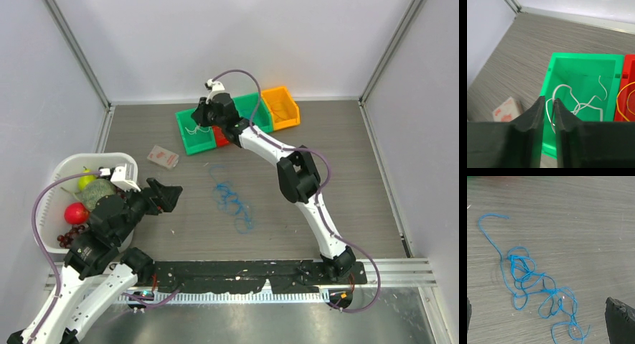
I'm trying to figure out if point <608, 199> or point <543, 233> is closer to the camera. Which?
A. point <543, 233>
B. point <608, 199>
A.
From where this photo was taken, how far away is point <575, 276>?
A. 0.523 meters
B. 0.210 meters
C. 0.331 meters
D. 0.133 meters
A.
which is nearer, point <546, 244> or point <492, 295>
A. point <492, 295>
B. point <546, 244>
A.
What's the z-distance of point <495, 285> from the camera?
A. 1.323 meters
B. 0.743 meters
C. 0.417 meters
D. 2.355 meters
C.
